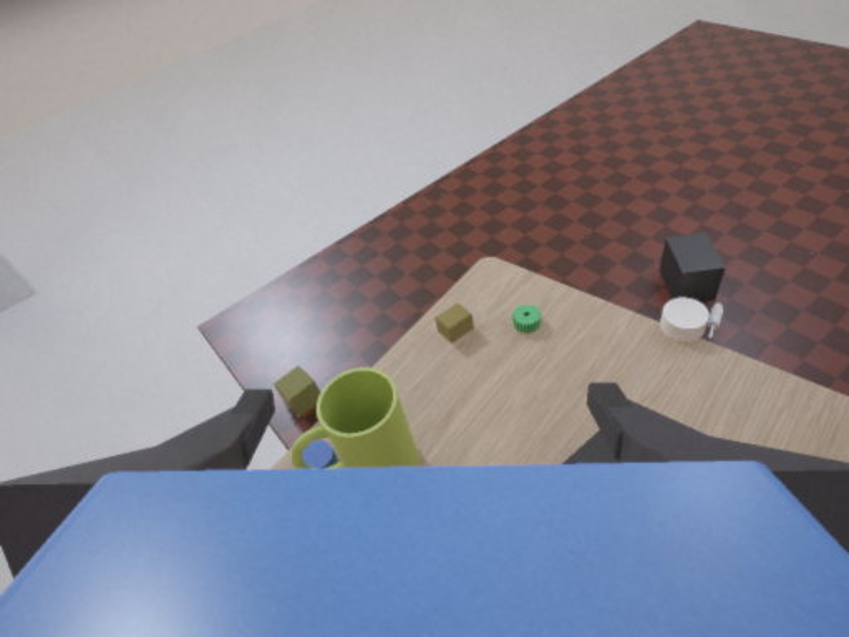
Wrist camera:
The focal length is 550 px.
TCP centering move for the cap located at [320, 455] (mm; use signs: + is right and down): (-97, +230)
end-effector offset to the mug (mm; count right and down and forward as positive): (-61, +187, +303)
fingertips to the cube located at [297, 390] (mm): 423
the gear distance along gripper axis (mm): 414
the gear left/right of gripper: right
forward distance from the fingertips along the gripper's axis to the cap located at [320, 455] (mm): 298
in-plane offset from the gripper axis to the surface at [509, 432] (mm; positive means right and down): (+78, +213)
